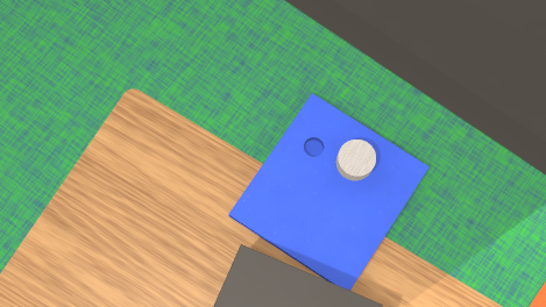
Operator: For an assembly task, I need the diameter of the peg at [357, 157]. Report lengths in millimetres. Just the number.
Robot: 46
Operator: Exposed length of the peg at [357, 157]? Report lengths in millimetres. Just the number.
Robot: 23
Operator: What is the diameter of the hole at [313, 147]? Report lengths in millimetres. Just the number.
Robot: 25
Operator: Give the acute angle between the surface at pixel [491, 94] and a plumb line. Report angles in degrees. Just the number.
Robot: 0
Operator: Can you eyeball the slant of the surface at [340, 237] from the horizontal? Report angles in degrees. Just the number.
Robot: 0
